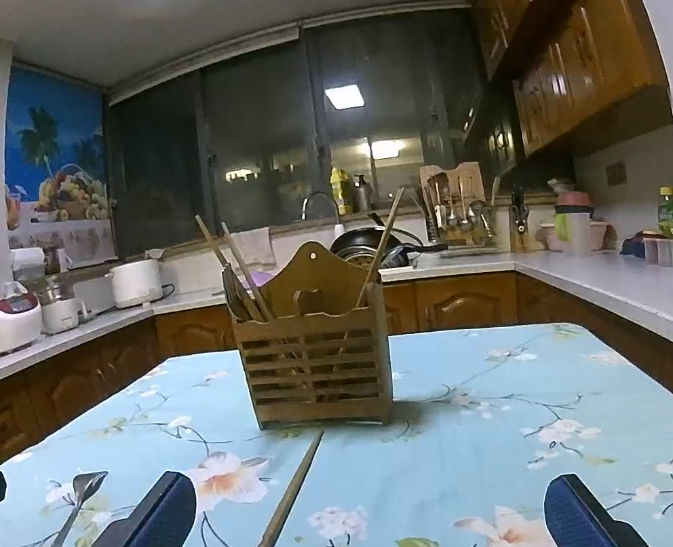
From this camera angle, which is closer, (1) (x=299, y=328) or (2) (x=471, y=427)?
(2) (x=471, y=427)

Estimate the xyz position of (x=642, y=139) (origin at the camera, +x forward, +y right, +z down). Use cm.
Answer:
(118.2, 108.8, -55.9)

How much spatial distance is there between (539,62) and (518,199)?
2.010 feet

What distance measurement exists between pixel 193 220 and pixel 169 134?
0.594 meters

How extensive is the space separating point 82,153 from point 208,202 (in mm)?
902

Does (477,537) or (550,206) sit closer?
(477,537)

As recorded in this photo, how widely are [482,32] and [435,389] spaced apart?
2041 millimetres

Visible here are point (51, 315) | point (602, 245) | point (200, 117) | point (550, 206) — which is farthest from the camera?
point (200, 117)

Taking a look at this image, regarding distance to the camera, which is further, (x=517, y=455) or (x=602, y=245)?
(x=602, y=245)

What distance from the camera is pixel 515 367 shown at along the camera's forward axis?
47.8 cm

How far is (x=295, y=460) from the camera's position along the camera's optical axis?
33.8 centimetres

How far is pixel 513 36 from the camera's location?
4.411 feet

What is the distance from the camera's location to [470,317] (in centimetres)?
139.7

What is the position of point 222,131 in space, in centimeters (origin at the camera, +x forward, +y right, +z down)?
(229.0, -66.5, -84.7)

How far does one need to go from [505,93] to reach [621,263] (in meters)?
1.331

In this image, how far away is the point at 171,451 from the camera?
38.3cm

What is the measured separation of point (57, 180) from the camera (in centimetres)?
192.1

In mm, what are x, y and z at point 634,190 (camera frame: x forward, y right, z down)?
(1305, 1129, -383)

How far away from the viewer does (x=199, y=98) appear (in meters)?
2.293

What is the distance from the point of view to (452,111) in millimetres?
2035

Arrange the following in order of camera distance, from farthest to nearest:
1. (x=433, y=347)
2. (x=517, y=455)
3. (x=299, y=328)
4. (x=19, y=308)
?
(x=19, y=308) > (x=433, y=347) > (x=299, y=328) > (x=517, y=455)

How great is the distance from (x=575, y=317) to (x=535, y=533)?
0.724 meters

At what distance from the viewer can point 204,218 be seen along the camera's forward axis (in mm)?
2336
